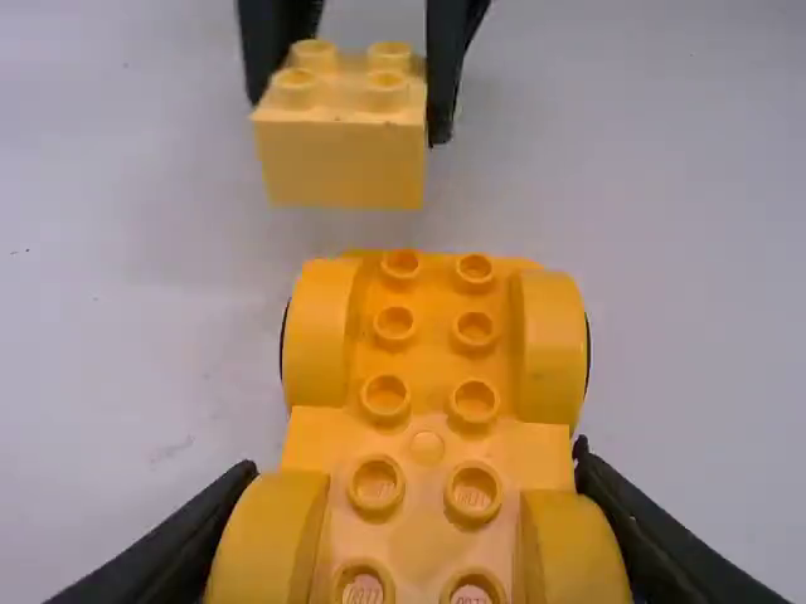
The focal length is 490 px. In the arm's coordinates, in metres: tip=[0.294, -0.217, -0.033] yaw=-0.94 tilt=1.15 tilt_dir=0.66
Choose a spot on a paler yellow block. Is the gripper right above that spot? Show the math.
Paler yellow block: pixel (340, 118)
Spot straight below the gripper: (416, 485)
Error right in the picture ~ -0.010 m
Error up in the picture ~ 0.048 m
Picture right, in the arm's axes = (cos(yaw), sin(yaw)) = (cos(-0.94), sin(-0.94)) = (0.590, -0.808)
Picture up, in the arm's axes = (-sin(yaw), cos(yaw)) = (0.808, 0.590)
Move = error right * picture right + error up * picture up = -0.010 * (0.590, -0.808) + 0.048 * (0.808, 0.590) = (0.033, 0.036) m
New position = tip + move = (0.294, -0.217) + (0.033, 0.036) = (0.327, -0.181) m
Length of the move = sqrt(0.033**2 + 0.036**2) = 0.049 m
Lined up (within 0.02 m)? 0.049 >= 0.02, so no
